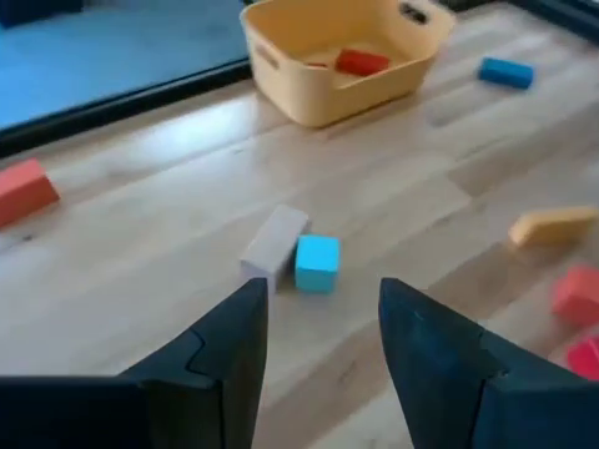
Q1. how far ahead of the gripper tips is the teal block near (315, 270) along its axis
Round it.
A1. 16 cm

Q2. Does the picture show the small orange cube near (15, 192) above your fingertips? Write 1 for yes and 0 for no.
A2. 1

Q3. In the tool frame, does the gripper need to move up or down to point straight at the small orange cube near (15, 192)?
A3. down

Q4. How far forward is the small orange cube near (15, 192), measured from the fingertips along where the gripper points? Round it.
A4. 22 cm

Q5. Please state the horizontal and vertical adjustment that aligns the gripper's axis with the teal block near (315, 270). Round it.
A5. right 1 cm, down 7 cm

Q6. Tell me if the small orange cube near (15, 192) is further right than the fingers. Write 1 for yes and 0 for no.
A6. 0

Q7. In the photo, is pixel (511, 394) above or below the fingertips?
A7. below

